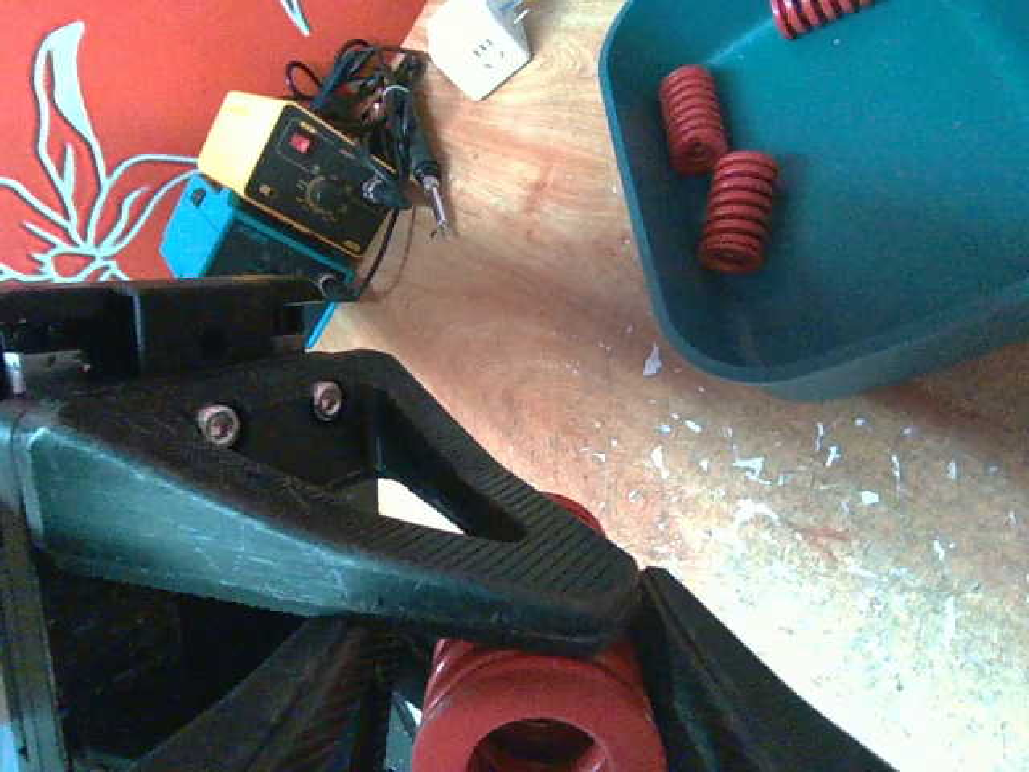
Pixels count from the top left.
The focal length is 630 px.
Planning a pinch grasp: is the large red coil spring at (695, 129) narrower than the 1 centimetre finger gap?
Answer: no
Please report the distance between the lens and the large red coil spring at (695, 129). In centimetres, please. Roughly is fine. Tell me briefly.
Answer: The large red coil spring at (695, 129) is at a depth of 32 centimetres.
